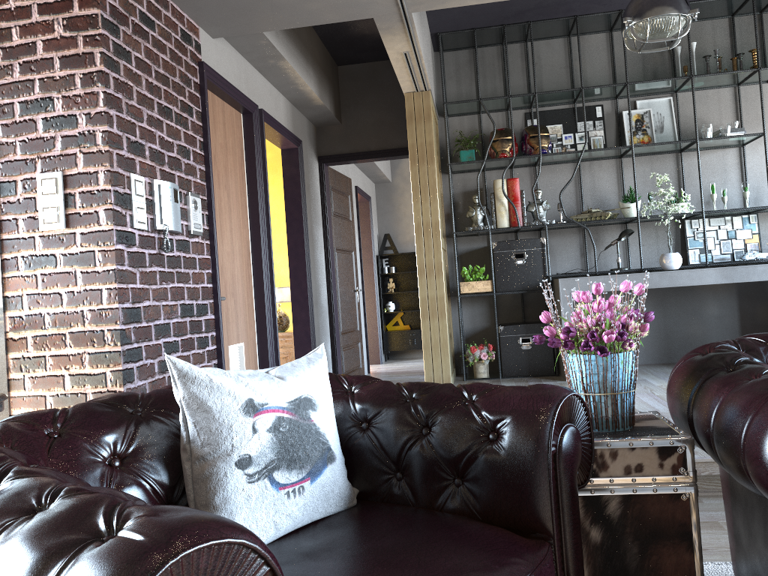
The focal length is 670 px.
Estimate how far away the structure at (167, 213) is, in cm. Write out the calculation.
Edges: (165, 181), (166, 240)
Real span ≈ 31.1 cm
Apparent span = √((166 - 165)² + (240 - 181)²) = 59 px
Distance from the camera = focal length · real span / apparent span = 670 · 31.1 / 59 = 353.2 cm
